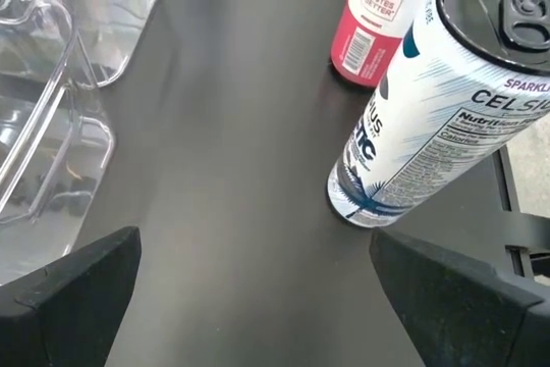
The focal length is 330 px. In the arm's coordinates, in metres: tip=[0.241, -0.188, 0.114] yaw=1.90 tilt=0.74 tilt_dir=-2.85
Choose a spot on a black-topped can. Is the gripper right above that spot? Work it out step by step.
Black-topped can: pixel (462, 92)
Going straight down, the gripper lands at: (237, 284)
Error right in the picture ≈ 0.066 m
Error up in the picture ≈ 0.045 m
Picture right, in the arm's axes = (cos(yaw), sin(yaw)) = (cos(1.90), sin(1.90)) = (-0.323, 0.946)
Picture up, in the arm's axes = (-sin(yaw), cos(yaw)) = (-0.946, -0.323)
Move = error right * picture right + error up * picture up = 0.066 * (-0.323, 0.946) + 0.045 * (-0.946, -0.323) = (-0.064, 0.048) m
Target = tip + move = (0.241, -0.188) + (-0.064, 0.048) = (0.177, -0.140) m
Length of the move = sqrt((-0.064)^2 + 0.048^2) = 0.080 m
Lined up (within 0.02 m)? 0.080 >= 0.02, so no
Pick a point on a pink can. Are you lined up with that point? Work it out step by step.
Pink can: pixel (377, 19)
Going straight down, the gripper lands at: (237, 284)
Error right in the picture ≈ 0.091 m
Error up in the picture ≈ 0.161 m
Picture right, in the arm's axes = (cos(yaw), sin(yaw)) = (cos(1.90), sin(1.90)) = (-0.323, 0.946)
Picture up, in the arm's axes = (-sin(yaw), cos(yaw)) = (-0.946, -0.323)
Move = error right * picture right + error up * picture up = 0.091 * (-0.323, 0.946) + 0.161 * (-0.946, -0.323) = (-0.182, 0.034) m
Target = tip + move = (0.241, -0.188) + (-0.182, 0.034) = (0.059, -0.154) m
Length of the move = sqrt((-0.182)^2 + 0.034^2) = 0.185 m
Lined up (within 0.02 m)? 0.185 >= 0.02, so no
